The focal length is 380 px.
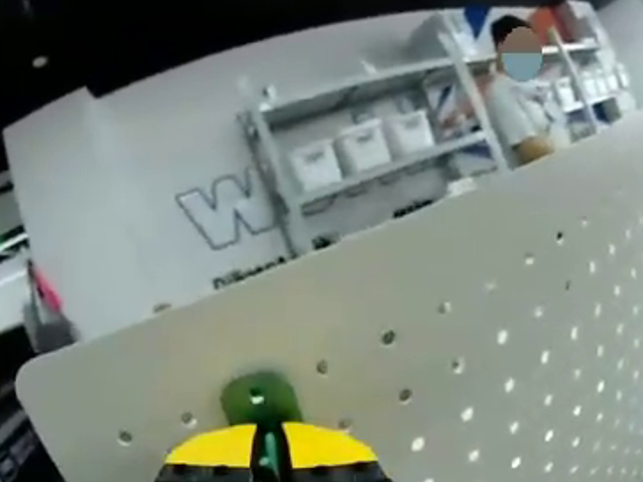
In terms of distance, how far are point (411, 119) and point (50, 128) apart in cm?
245.6

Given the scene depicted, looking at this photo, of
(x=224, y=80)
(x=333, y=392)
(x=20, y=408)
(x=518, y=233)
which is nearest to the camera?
(x=333, y=392)

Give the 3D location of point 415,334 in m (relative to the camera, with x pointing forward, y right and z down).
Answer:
(0.135, 0.036, 0.034)

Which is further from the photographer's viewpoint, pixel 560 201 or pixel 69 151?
pixel 69 151

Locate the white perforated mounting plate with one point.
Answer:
(541, 348)

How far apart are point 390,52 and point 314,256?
10.484 ft

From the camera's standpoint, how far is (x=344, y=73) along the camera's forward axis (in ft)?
8.960

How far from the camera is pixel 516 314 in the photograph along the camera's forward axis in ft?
0.487

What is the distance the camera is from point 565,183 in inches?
6.30

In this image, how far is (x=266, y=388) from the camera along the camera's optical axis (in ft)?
0.372

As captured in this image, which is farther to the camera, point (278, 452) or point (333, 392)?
point (333, 392)

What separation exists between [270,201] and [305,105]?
71.3 cm

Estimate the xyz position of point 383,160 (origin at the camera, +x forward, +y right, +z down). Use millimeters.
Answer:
(2139, 368, -465)

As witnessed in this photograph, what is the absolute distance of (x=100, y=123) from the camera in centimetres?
224.7

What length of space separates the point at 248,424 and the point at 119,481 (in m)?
0.060

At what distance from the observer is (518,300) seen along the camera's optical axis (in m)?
0.149

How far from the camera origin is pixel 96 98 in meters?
2.308

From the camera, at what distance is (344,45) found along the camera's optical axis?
9.006 ft
